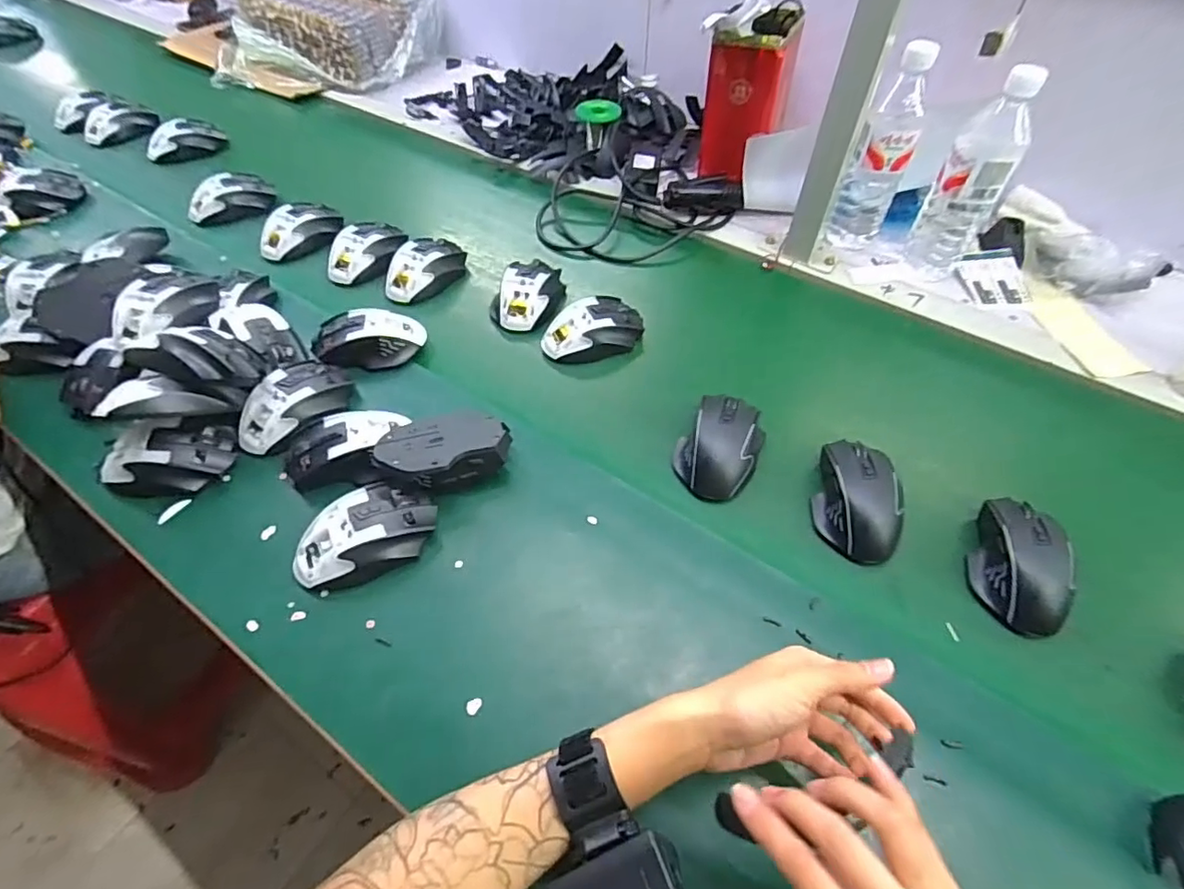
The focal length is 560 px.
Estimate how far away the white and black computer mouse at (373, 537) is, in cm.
47.3
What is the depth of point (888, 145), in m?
0.64
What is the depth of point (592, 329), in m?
0.62
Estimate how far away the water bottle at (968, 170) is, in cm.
62.7
